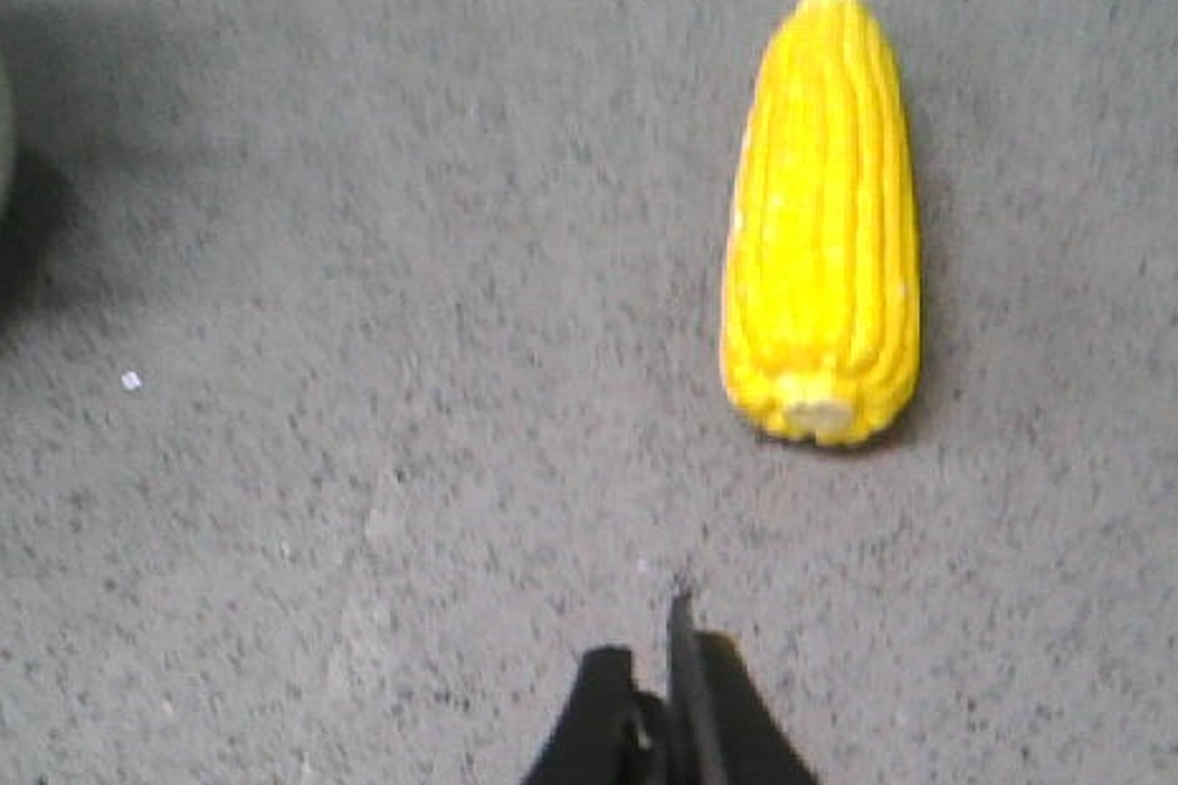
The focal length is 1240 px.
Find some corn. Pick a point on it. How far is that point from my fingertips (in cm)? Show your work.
Where the fingertips would meet: pixel (670, 740), depth ~ 11.7 cm
Corn: pixel (824, 295), depth ~ 30.8 cm
Ahead = object depth - fingertip depth = 30.8 - 11.7 = 19.1 cm
Right of the fingertips ~ 4.3 cm
Down from the fingertips ~ -5.8 cm
Straight-line distance = sqrt(ahead**2 + right**2 + down**2) = sqrt(19.1**2 + 4.3**2 + (-5.8)**2) = 20.4 cm
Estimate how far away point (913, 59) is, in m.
0.43
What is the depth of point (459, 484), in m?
0.33
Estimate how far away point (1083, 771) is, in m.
0.28
